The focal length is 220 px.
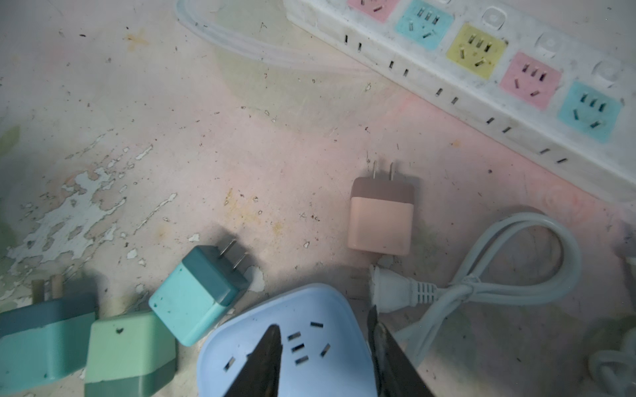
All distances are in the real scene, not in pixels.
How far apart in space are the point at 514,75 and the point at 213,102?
0.237m

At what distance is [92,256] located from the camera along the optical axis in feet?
0.569

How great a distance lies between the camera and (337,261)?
0.167 m

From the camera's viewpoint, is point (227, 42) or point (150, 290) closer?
point (150, 290)

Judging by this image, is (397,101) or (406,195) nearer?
(406,195)

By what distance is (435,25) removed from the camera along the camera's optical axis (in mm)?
171

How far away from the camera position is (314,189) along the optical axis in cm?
17.9

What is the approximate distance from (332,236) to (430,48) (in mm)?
152

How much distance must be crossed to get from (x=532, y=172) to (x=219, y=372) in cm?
26.8

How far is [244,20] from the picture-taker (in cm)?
21.4

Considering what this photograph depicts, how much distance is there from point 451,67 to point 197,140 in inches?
8.15

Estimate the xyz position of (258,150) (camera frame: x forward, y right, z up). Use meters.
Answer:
(0.187, -0.052, 0.043)

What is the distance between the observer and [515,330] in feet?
0.505

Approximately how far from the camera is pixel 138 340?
13.6 cm

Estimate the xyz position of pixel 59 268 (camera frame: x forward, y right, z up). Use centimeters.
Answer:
(17.2, -20.2, -4.5)

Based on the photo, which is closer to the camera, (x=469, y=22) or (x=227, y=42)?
(x=469, y=22)

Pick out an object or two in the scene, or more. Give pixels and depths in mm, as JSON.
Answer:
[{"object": "teal plug", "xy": [202, 291], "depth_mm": 139}, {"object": "pinkish-tan plug", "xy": [380, 216], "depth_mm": 146}, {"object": "rounded blue socket block", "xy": [292, 309], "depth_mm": 157}]

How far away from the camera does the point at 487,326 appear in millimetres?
155
